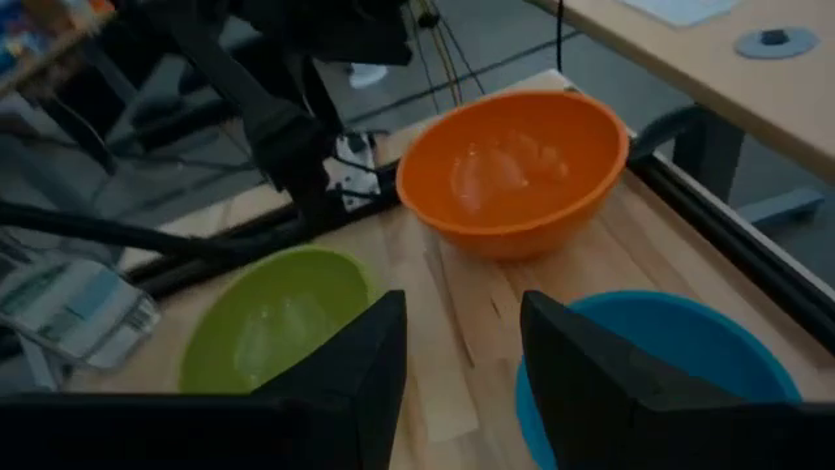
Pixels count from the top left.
For the blue bowl at (688, 334) to get to the lime green bowl at (303, 291), it must be dragged across the image to the left.
For the orange bowl at (509, 171) to get to the lime green bowl at (303, 291), it must be dragged across the image to the left.
Vertical direction of the blue bowl at (688, 334) from the orange bowl at (509, 171) in the frame: down
The vertical direction in the picture that takes the lime green bowl at (303, 291) to the orange bowl at (509, 171) is up.
the blue bowl at (688, 334) is the destination; in depth from the camera, the orange bowl at (509, 171) goes closer
the blue bowl at (688, 334) is the destination; in depth from the camera, the lime green bowl at (303, 291) goes closer
